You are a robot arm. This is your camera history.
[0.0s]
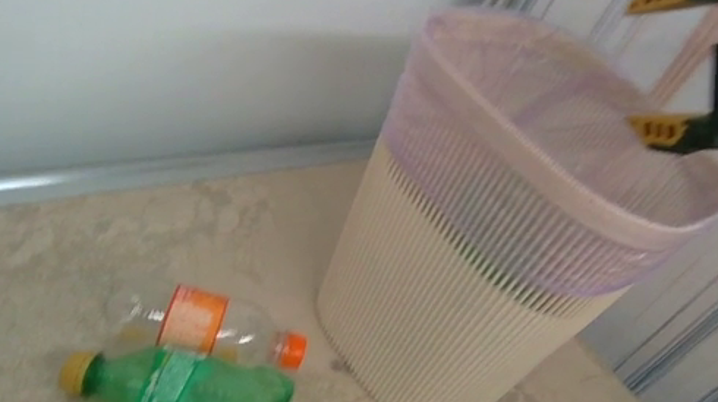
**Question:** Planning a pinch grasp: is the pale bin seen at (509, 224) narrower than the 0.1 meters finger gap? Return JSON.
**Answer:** {"answer": false}

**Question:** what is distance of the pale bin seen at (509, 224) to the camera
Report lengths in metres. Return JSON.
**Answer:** {"answer_m": 0.366}

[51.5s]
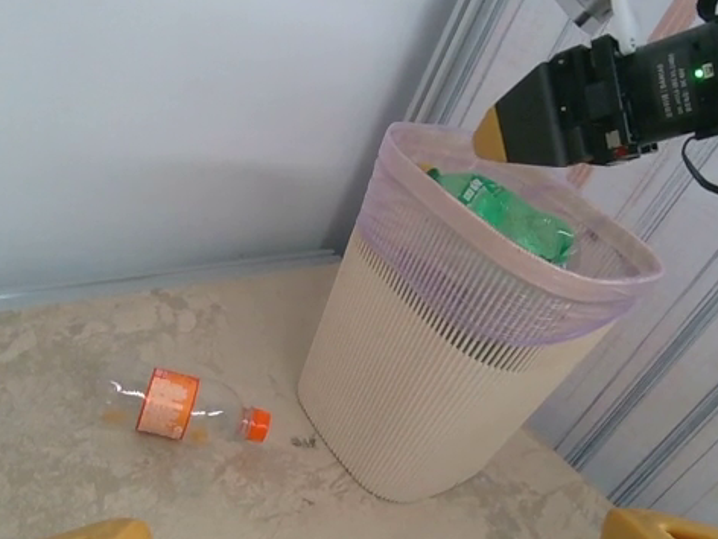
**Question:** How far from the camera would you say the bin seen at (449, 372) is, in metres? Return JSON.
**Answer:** {"answer_m": 0.494}

